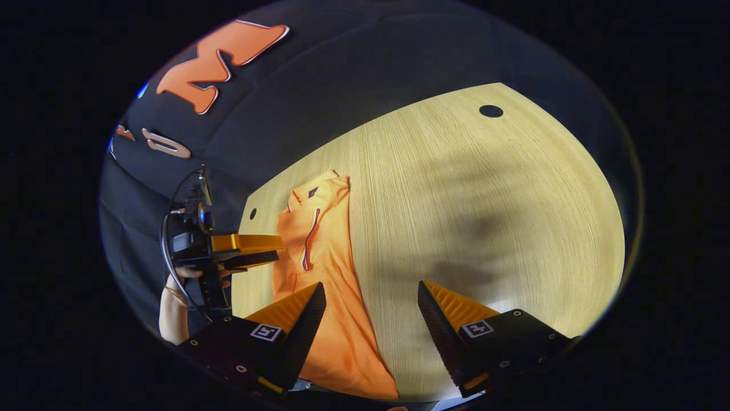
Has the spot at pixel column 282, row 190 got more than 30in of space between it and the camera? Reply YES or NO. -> NO
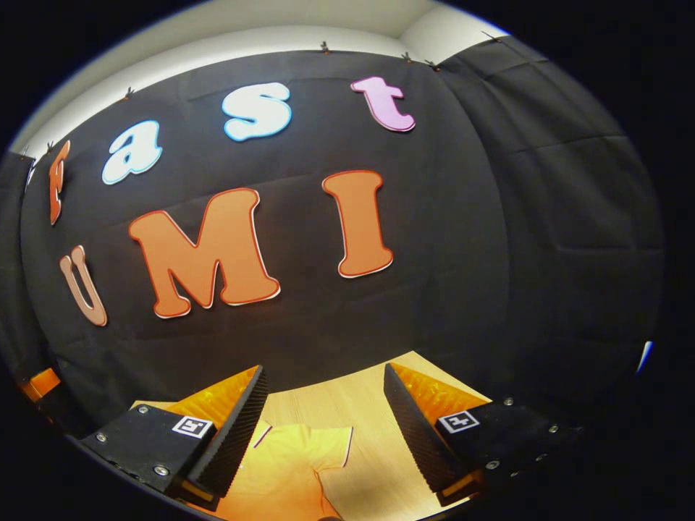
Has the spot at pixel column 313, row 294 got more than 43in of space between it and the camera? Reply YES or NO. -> NO
